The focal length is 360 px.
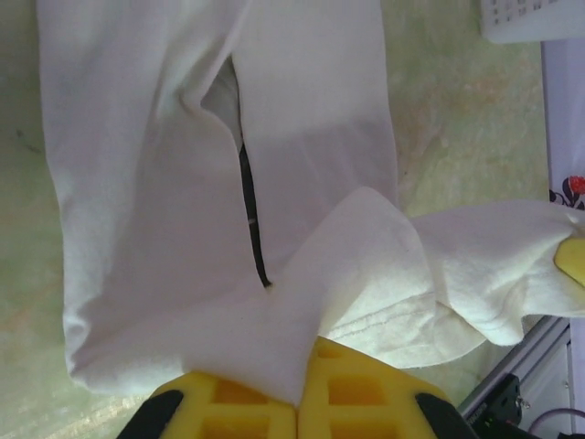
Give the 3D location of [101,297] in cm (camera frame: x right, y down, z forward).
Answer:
(-9.4, 3.9, 17.6)

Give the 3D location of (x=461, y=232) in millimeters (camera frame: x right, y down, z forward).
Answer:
(84, 7, 177)

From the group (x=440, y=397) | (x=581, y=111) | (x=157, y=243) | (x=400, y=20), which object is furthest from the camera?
(x=581, y=111)

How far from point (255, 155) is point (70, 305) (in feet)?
0.428

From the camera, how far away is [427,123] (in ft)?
1.117

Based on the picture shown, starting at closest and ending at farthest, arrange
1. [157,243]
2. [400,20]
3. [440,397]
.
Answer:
1. [440,397]
2. [157,243]
3. [400,20]

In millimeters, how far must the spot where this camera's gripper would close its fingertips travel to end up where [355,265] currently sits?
26

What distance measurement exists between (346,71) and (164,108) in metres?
0.147

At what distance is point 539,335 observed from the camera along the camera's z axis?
52.6 cm

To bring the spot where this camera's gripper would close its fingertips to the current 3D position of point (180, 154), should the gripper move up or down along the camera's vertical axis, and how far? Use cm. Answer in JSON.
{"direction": "up", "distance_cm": 6.6}

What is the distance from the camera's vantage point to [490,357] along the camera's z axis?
0.443 m

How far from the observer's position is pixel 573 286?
185 millimetres

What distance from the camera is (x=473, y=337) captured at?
7.10 inches

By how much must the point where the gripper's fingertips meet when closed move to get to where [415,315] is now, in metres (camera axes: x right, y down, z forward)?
(0.043, 0.005, 0.034)

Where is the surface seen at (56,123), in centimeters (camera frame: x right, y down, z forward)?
(-11.0, -4.5, 16.6)

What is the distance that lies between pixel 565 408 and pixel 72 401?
0.753 meters

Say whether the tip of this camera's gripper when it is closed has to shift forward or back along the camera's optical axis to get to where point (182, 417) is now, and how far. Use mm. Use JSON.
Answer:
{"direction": "back", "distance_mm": 39}

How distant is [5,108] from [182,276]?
0.113 m

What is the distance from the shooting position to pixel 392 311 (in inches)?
4.87

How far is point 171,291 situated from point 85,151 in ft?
0.278

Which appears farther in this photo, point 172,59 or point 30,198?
point 172,59

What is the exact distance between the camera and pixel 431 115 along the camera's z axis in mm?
344

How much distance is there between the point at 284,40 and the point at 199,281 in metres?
0.166

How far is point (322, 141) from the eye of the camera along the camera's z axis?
26.3 cm

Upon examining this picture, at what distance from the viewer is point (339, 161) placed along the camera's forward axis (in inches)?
10.78

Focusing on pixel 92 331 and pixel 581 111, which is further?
pixel 581 111

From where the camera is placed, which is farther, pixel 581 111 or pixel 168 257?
pixel 581 111
